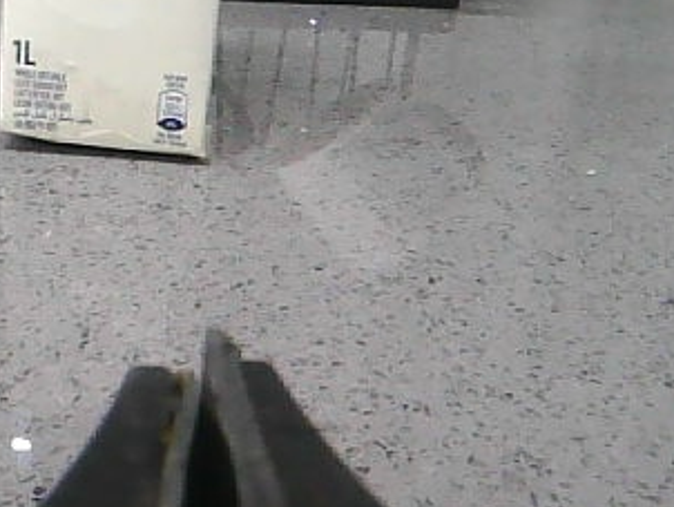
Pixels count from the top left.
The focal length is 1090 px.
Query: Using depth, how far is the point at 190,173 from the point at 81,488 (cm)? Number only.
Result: 29.1
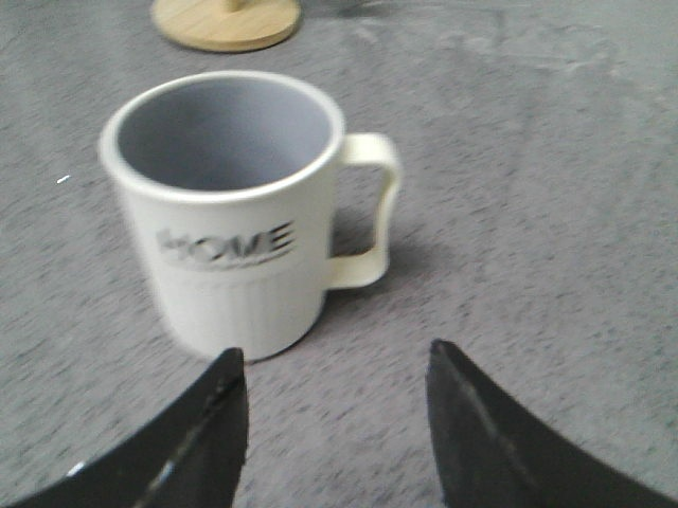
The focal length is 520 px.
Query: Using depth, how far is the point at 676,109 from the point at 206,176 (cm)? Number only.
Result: 36.2
